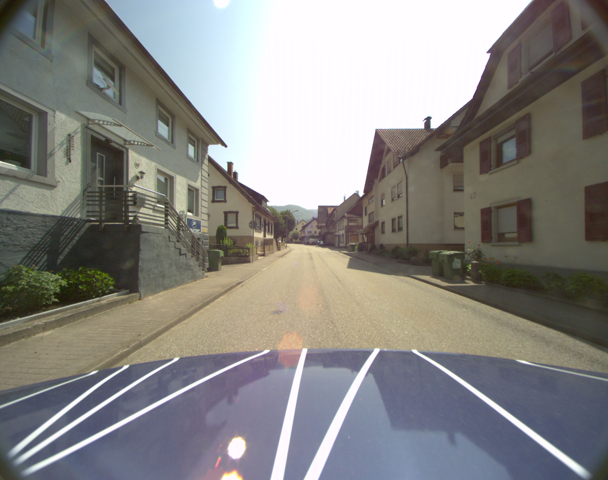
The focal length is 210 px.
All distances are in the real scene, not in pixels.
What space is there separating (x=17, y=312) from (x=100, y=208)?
272cm

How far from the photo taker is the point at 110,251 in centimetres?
518

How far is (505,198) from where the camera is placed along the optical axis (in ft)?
27.0

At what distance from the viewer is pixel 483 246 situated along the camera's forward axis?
930 cm

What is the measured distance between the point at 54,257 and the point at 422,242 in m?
18.3

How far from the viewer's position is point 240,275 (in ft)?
33.3

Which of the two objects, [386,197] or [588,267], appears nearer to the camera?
[588,267]

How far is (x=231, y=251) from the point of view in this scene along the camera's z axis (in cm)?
1587

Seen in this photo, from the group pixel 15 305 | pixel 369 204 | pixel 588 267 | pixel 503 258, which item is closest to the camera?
pixel 15 305

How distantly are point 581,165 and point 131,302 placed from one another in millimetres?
12312

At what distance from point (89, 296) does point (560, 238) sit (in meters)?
12.3

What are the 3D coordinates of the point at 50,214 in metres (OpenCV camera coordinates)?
(-5.41, -0.60, 4.53)

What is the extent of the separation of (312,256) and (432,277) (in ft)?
42.3

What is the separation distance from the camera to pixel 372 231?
23800 mm

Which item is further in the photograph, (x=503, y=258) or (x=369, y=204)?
(x=369, y=204)

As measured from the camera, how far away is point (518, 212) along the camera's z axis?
7.63 m

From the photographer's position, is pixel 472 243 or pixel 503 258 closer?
pixel 503 258

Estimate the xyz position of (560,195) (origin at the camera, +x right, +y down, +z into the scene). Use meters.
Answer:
(7.68, -1.40, 6.43)

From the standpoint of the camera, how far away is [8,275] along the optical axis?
12.7 feet

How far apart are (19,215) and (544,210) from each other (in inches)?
529

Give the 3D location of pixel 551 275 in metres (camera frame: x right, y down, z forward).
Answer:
(7.64, 1.02, 6.63)

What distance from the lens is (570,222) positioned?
6181mm

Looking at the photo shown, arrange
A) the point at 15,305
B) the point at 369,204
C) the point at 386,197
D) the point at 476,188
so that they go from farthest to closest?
the point at 369,204
the point at 386,197
the point at 476,188
the point at 15,305
